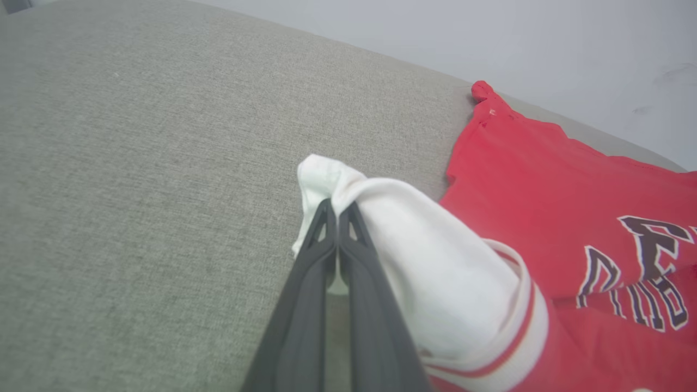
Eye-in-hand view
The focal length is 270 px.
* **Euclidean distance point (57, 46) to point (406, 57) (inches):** 21.9
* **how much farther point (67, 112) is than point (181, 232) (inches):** 1.0
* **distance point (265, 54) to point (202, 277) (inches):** 9.4
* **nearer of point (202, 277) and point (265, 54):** point (202, 277)
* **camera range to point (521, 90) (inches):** 24.3
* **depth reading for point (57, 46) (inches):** 8.2
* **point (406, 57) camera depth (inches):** 22.8
